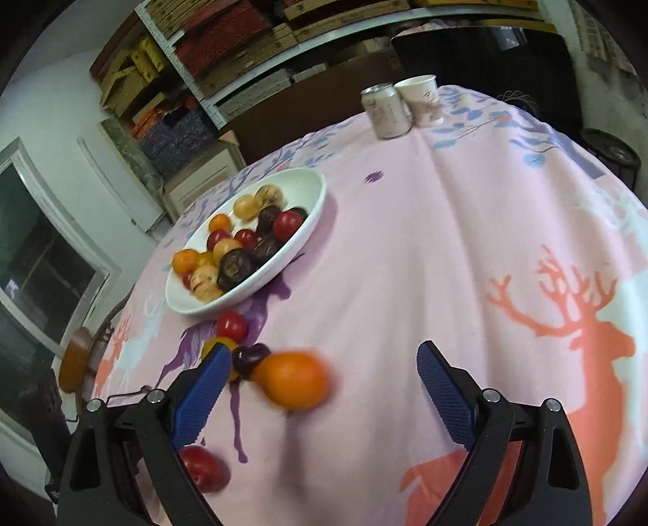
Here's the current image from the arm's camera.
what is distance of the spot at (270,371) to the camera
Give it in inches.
5.4 inches
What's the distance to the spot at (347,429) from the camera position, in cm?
13.0 centimetres
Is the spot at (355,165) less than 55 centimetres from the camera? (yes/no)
yes
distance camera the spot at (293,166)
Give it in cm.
45.3 centimetres
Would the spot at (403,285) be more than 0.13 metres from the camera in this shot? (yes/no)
yes
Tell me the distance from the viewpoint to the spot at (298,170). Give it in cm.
33.7 centimetres
